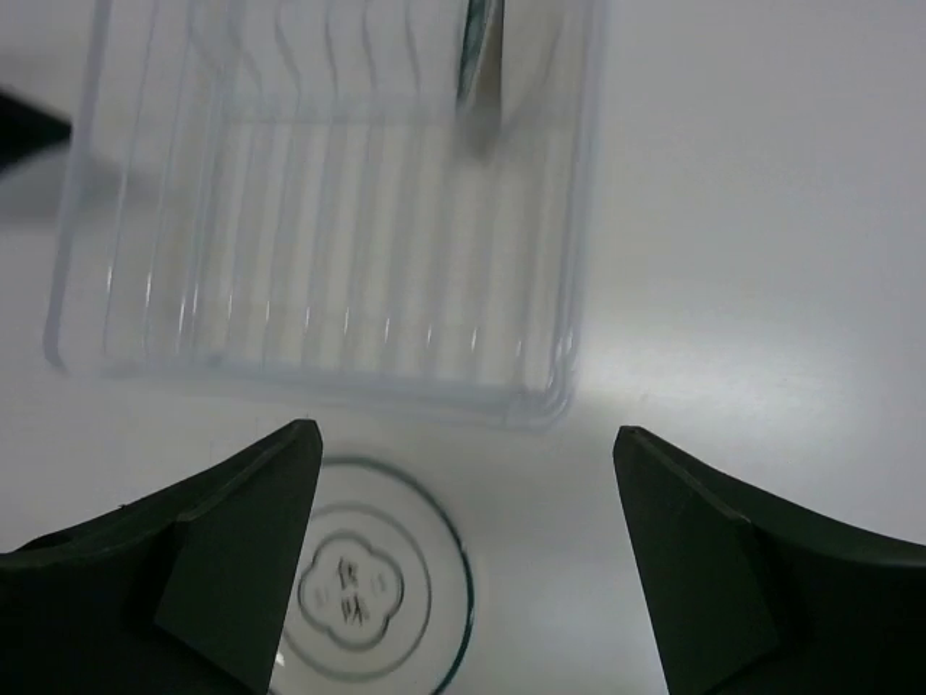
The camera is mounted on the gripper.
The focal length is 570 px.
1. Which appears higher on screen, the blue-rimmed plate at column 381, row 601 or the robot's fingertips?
The robot's fingertips.
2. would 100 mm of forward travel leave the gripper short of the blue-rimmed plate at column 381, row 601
No.
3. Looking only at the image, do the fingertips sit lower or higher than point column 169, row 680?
Higher.
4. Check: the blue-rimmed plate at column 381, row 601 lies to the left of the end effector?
Yes.
